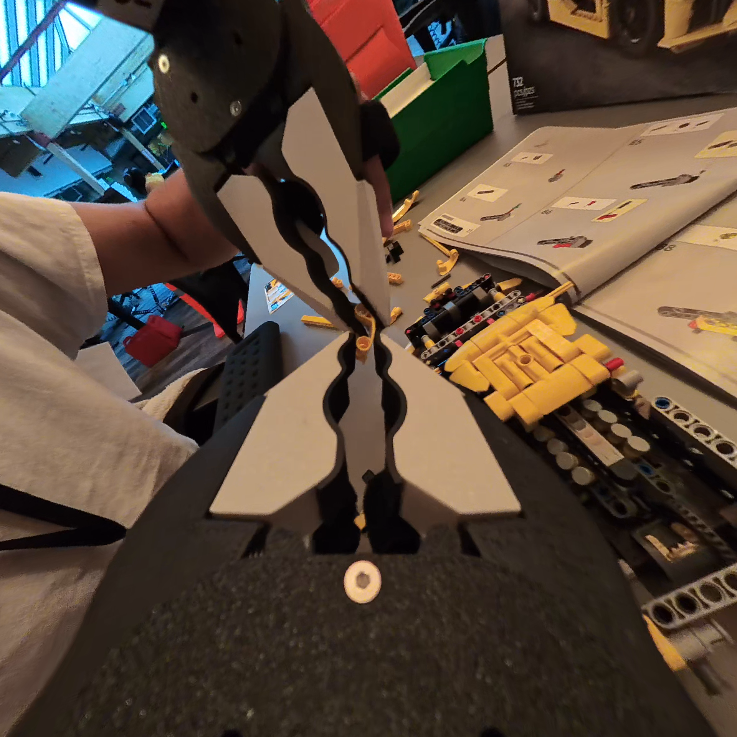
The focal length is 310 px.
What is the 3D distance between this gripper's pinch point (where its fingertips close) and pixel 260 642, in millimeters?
122

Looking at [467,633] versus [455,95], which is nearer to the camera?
[467,633]

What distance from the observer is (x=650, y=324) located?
18.9 centimetres

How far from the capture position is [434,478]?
0.07 metres

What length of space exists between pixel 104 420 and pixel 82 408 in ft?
0.07

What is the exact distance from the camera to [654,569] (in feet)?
0.44

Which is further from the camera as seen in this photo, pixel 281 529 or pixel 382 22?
pixel 382 22

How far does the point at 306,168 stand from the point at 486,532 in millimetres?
150

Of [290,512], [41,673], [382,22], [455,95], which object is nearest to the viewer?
[290,512]

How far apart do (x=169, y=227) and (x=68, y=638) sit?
0.35 meters

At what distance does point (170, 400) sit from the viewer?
536 mm

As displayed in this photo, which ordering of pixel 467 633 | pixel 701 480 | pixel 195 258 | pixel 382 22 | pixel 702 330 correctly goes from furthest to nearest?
pixel 382 22 > pixel 195 258 > pixel 702 330 > pixel 701 480 > pixel 467 633

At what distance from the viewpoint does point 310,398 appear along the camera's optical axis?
9.4cm

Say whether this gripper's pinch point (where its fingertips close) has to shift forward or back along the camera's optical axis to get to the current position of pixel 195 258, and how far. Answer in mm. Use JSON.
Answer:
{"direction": "forward", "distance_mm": 199}

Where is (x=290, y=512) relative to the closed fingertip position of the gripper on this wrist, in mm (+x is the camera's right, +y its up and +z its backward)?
(-15, -45, 88)

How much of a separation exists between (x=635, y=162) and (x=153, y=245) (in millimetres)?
463

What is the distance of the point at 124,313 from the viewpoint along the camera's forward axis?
10.804ft

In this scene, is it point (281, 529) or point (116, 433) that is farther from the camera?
point (116, 433)

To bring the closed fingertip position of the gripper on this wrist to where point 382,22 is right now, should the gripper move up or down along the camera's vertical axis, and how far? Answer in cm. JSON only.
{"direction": "up", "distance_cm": 84.6}

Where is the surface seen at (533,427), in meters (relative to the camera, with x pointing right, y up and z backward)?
(0.085, -0.031, -0.160)

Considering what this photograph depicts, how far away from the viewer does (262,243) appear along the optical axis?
153 mm

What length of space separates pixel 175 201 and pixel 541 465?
379 millimetres

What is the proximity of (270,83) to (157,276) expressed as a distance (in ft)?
0.98

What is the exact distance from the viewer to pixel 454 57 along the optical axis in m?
0.47

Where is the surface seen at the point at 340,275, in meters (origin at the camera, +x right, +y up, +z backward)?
(-0.041, 0.138, -0.460)

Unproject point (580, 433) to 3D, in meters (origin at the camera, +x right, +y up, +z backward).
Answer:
(0.097, -0.030, -0.142)

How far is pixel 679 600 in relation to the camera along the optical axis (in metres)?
0.10
